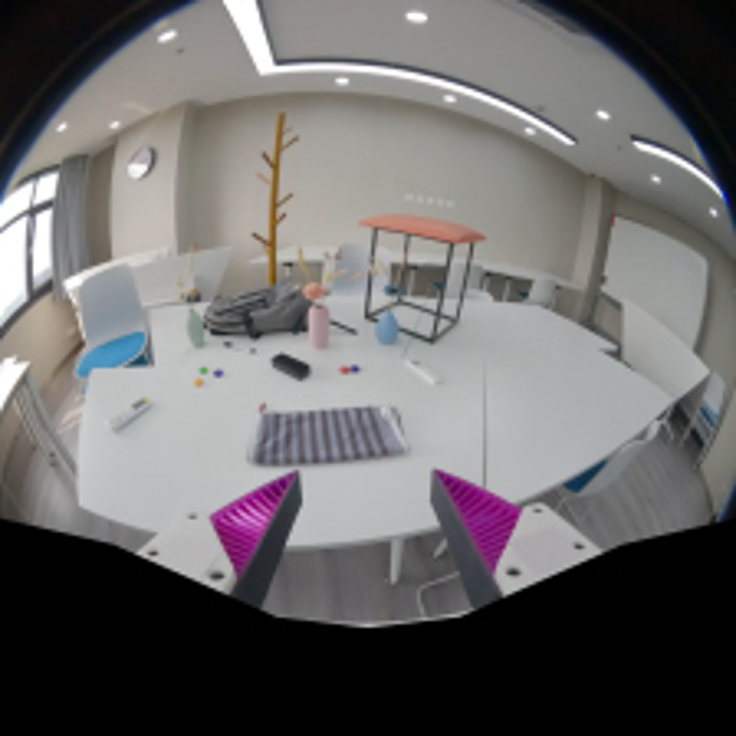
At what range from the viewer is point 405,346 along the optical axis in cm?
110.3

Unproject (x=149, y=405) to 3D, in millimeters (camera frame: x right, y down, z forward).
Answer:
(-639, 113, 650)

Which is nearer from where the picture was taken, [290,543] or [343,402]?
[290,543]

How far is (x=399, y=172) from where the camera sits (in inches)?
101.93

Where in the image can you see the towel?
(333, 432)

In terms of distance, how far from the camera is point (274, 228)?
55.35 inches

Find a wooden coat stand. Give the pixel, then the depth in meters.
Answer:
[274,192], 1.296 meters

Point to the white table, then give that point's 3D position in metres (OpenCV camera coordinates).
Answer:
(494, 412), at (0.376, 0.135, 0.796)

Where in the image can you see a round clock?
(139, 159)

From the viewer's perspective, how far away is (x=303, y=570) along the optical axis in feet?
3.273

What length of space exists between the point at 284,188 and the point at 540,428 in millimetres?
3024

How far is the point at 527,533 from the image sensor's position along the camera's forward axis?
0.080m

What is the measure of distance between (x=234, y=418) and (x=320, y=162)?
9.312 feet

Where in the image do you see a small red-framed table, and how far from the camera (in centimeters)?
(422, 228), 90.5 centimeters

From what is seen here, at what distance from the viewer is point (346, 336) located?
1.133 metres

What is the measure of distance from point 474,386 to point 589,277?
13.894ft

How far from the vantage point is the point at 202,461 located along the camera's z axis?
1.779 ft

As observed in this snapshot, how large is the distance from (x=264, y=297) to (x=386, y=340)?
509mm

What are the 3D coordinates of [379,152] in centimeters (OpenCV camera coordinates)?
(11.6, -228.1, 243.0)

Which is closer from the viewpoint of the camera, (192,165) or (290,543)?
(290,543)

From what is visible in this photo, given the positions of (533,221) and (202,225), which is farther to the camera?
(533,221)

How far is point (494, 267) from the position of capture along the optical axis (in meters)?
2.907
